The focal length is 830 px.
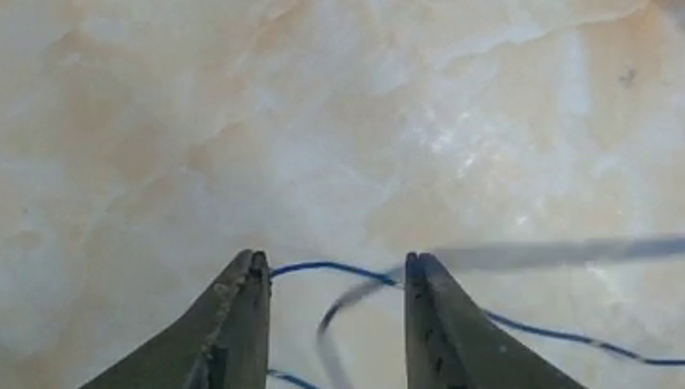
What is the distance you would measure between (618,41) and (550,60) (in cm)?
2.4

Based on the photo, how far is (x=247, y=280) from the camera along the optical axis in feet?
0.421

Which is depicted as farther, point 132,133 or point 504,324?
point 504,324

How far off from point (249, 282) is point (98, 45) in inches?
4.33

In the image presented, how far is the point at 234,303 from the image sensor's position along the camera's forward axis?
0.380 feet

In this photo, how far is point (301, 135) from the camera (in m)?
0.224

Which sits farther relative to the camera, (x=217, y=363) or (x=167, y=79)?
(x=167, y=79)

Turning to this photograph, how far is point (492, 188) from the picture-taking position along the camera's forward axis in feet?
0.773

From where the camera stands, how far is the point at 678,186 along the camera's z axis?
0.818ft

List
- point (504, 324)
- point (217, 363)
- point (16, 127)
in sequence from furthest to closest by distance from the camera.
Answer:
point (504, 324)
point (16, 127)
point (217, 363)

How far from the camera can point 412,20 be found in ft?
0.765

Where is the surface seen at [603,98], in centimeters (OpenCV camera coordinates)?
(7.8, -2.9, 24.5)

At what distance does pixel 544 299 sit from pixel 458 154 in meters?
0.048

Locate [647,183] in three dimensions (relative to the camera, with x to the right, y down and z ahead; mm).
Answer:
(91, -4, 247)

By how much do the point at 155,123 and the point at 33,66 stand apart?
0.111 ft

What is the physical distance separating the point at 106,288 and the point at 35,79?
0.184ft

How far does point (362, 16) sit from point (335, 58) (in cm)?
1.5

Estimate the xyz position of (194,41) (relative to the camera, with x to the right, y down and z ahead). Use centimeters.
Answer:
(-3.9, -4.1, 21.9)

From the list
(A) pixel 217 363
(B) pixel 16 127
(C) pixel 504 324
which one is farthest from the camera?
(C) pixel 504 324

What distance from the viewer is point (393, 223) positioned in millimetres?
228

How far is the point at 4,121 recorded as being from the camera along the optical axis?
207 mm

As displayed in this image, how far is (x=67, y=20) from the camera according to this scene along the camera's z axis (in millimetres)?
212

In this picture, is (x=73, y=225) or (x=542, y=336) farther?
(x=542, y=336)
